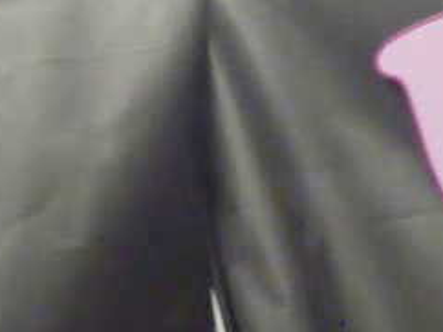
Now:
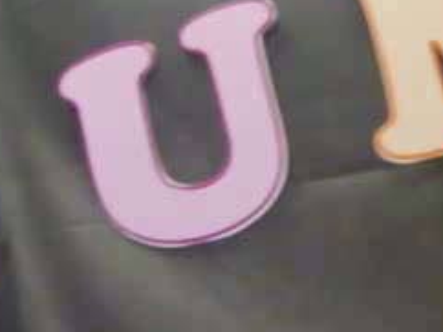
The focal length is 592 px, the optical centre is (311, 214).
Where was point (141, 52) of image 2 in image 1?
out of view
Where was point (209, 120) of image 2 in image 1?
out of view
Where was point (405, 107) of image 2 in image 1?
out of view
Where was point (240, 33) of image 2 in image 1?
out of view
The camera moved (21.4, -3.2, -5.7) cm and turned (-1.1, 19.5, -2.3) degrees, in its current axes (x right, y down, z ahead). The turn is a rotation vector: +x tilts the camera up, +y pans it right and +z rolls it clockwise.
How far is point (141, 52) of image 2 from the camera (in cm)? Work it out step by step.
Match in image 1: out of view, so can't triangulate
Depth ≈ 73.3 cm
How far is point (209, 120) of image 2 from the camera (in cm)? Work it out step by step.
Match in image 1: out of view, so can't triangulate
Depth ≈ 69.9 cm
